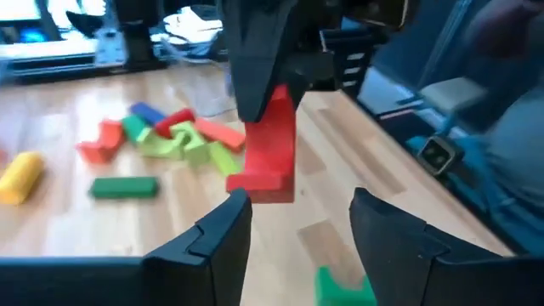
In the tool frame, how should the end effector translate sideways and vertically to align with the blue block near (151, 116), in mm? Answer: 206 millimetres to the left, then 34 millimetres down
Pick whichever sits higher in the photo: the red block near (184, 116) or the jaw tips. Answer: the red block near (184, 116)
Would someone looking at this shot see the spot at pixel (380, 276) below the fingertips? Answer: yes
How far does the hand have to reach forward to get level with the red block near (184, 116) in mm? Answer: 323 millimetres
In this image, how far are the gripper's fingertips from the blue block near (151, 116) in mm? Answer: 393 millimetres
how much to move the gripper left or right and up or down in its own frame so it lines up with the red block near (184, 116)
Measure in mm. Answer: 151 millimetres to the left, then 32 millimetres down
